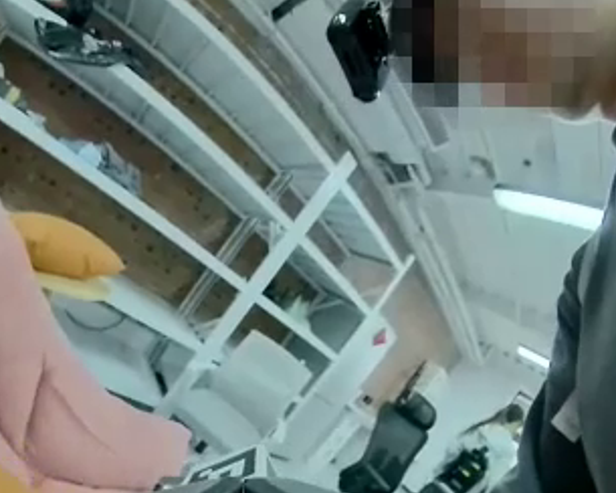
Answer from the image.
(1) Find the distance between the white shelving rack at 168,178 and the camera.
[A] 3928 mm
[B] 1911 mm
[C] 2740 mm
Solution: [B] 1911 mm
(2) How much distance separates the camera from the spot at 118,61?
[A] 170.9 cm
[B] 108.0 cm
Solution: [B] 108.0 cm
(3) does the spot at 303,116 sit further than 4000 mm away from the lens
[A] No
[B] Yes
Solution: [A] No
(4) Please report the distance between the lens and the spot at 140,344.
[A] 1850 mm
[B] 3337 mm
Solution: [A] 1850 mm
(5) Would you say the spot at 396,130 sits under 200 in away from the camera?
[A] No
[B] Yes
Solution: [B] Yes
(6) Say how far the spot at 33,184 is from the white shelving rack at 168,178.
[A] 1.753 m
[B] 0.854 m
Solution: [B] 0.854 m
